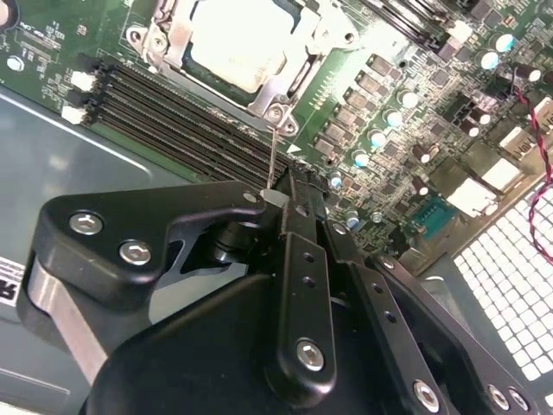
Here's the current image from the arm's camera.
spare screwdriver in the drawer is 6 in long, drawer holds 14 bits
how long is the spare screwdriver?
The spare screwdriver is 6 in long.
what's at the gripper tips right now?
a thin metal rod or lever
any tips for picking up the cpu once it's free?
hold by the edges, lift straight up
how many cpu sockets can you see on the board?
just one
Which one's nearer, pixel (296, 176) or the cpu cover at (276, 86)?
pixel (296, 176)
